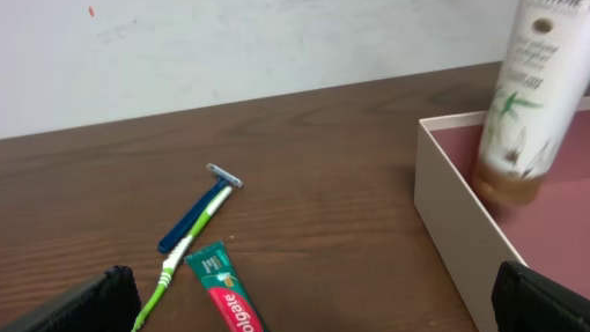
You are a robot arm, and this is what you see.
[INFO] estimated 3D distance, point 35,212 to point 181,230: 0.20 m.
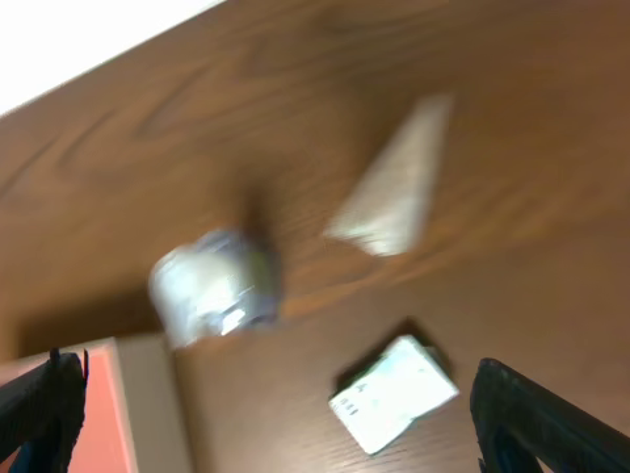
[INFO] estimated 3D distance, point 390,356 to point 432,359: 0.03 m.
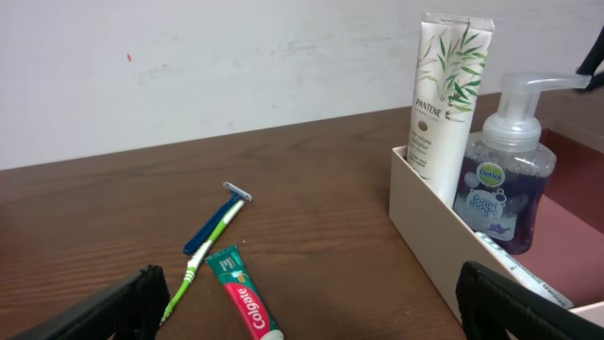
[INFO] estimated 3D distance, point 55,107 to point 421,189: 0.63 m.
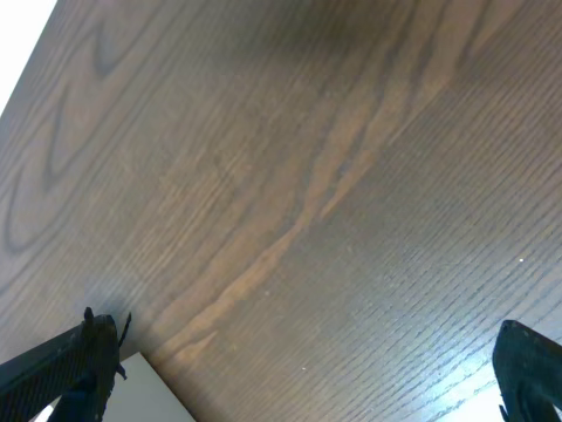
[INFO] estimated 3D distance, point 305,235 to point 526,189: 0.16 m.
